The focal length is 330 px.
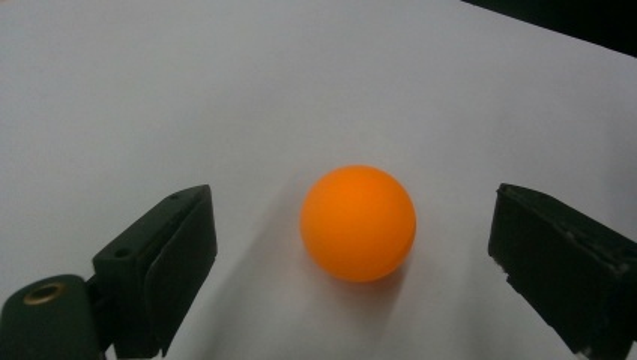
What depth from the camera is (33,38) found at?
0.19 metres

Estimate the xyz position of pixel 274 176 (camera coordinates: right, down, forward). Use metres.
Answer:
(-0.020, -0.002, 0.149)

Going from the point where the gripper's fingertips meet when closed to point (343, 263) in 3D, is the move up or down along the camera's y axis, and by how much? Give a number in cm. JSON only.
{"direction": "down", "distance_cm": 1.9}

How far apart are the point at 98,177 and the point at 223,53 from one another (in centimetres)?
10.6

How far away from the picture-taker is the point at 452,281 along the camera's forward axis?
4.99 inches

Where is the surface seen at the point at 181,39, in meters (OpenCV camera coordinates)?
(-0.087, -0.089, 0.206)

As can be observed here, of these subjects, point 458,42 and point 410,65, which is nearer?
point 410,65

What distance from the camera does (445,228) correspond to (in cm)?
14.1

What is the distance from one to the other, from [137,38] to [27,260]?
14.7 cm

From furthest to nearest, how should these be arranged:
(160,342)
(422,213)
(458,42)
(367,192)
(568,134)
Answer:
1. (458,42)
2. (568,134)
3. (422,213)
4. (367,192)
5. (160,342)

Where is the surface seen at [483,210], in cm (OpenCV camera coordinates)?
(7.5, 1.4, 14.9)

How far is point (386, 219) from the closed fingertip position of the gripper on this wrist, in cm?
1.9

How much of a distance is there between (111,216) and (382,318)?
0.11 m

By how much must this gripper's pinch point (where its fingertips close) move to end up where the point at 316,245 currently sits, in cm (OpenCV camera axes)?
(-1.0, 1.4, -0.8)

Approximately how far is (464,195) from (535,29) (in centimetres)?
19.6

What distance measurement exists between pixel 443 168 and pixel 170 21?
7.81 inches

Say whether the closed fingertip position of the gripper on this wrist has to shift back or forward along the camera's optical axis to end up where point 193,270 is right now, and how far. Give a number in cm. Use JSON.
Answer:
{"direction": "back", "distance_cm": 3.5}

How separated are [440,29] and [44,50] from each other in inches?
10.25

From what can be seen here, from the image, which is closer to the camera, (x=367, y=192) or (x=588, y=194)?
(x=367, y=192)

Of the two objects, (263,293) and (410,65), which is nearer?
(263,293)

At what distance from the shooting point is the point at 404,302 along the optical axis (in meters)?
0.12

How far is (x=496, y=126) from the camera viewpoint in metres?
0.18

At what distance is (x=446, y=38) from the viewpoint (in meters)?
0.24

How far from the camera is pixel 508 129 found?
184 mm

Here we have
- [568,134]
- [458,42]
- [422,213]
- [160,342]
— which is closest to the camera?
[160,342]

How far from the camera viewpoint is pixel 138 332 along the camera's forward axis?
0.06m

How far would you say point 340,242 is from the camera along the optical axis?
0.10m
